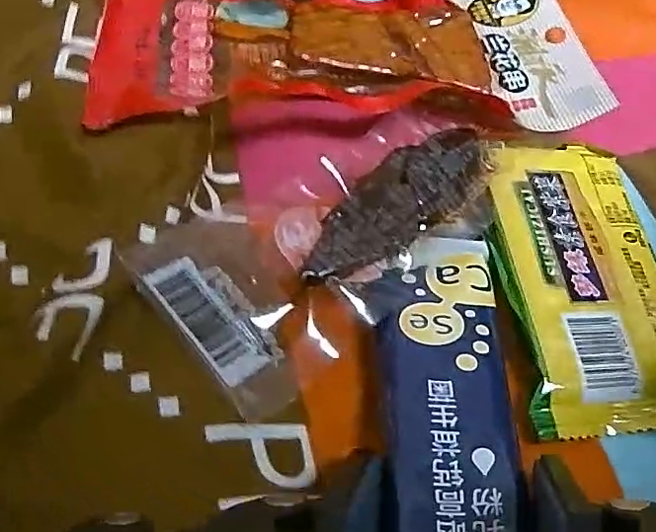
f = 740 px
Can you measure the navy sachet near (455, 409) to pixel (21, 433) in cm? Tell me briefly.

The distance separating the navy sachet near (455, 409) and pixel (21, 433) is roughly 9.2 cm.

Which is further off, pixel (618, 0) or pixel (33, 475)? Tell me briefly.

Of pixel (618, 0) and pixel (33, 475), the one sitting further away is pixel (618, 0).

How far is pixel (372, 104) from where the picture was taken in cm? Tell me briefly.

The distance between the lens and pixel (372, 104) is 22.4 cm.

Looking at this photo, would you say pixel (515, 71) is nearer to the camera than the navy sachet near (455, 409)?

No.

Would you say pixel (21, 433) is behind pixel (126, 231), depth-wise, from the camera's view?

No.

Does pixel (149, 378) fall at a range of less than 29 cm from the camera?

Yes.

What is the true 3D distance from pixel (33, 475) to pixel (126, 231) in cm? Tell me briefly.

The Euclidean distance from pixel (33, 475) to pixel (126, 231) measures 6.7 cm.

